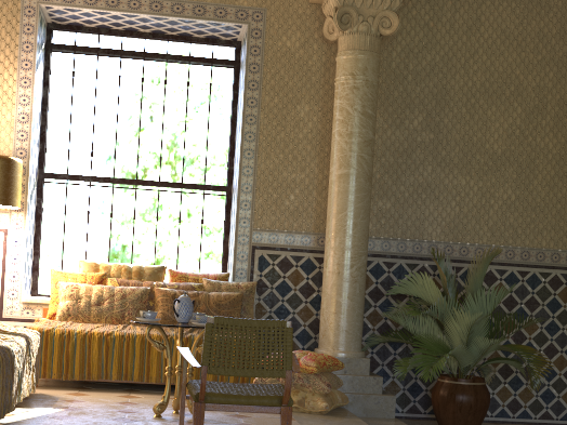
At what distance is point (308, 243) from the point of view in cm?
1338

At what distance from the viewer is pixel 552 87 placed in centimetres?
1400

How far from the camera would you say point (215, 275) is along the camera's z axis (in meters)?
13.1

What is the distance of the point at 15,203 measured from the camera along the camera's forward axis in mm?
11965

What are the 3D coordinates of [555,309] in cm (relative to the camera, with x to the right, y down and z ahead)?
(394, 141, 1381)

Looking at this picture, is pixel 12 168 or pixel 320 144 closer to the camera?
pixel 12 168

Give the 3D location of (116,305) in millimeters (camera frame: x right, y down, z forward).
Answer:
(-2138, 1191, 12179)

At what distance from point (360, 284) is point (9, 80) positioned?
5.42 m

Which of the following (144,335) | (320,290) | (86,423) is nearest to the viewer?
(86,423)

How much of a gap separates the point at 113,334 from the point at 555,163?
6.78 metres

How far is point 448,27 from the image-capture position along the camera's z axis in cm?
1384

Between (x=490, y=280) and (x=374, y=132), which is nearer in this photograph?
(x=374, y=132)

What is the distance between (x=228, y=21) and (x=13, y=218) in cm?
398

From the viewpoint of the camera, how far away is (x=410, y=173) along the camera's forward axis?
44.7ft

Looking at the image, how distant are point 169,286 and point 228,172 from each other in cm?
236

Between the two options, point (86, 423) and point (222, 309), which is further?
point (222, 309)

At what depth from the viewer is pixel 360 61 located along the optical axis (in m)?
12.7

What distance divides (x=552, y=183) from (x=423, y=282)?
2.90 metres

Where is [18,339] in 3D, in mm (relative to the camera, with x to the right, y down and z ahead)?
(-2691, 1287, 9652)

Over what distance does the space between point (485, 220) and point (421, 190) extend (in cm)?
102

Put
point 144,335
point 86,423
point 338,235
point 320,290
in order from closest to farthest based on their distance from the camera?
1. point 86,423
2. point 144,335
3. point 338,235
4. point 320,290

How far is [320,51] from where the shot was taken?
534 inches

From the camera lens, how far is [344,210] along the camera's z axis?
12553 mm
